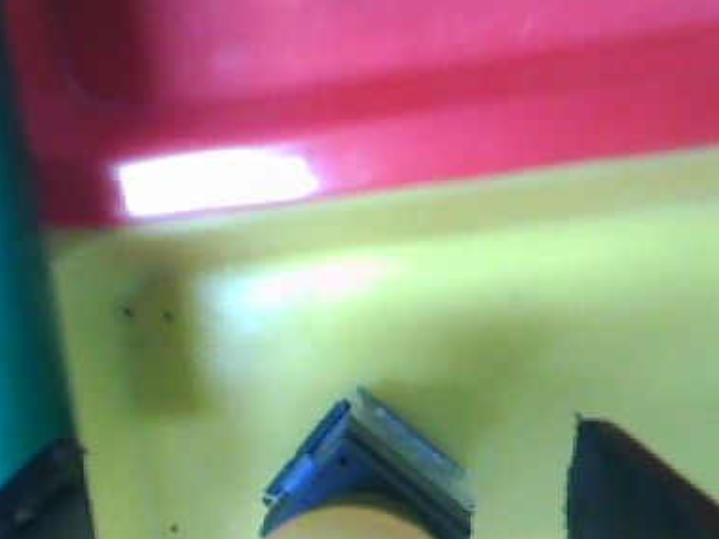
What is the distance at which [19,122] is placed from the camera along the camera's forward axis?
0.154m

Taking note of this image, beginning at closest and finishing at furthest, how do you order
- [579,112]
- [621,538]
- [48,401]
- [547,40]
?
[621,538] → [48,401] → [579,112] → [547,40]

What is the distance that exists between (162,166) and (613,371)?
110 millimetres

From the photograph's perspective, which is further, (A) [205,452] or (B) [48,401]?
(A) [205,452]

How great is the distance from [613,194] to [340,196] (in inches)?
2.48

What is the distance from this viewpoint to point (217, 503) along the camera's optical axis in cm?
22.3

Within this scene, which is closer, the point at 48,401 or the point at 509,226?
the point at 48,401

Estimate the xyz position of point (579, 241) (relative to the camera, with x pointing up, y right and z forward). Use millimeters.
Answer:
(6, 49, 211)

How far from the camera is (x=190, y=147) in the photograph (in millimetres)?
185

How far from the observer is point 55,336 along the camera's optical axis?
15.9cm

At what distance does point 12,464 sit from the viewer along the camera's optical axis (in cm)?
15.2

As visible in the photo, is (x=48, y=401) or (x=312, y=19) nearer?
(x=48, y=401)

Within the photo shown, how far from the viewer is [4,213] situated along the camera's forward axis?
0.493ft

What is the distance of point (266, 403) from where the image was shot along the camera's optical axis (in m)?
0.219

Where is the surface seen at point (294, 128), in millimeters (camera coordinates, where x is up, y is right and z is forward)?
(28, -13, 185)

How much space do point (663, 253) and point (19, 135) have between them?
13.7 cm

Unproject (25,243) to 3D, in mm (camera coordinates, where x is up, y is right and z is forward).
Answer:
(4, -56, 153)

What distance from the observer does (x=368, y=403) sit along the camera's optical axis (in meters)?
0.216

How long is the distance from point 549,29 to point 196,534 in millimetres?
142

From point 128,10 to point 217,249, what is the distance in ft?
0.188

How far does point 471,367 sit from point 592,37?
0.254ft

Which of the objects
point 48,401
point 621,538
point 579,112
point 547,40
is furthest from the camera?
point 547,40

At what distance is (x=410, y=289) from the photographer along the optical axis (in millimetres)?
214
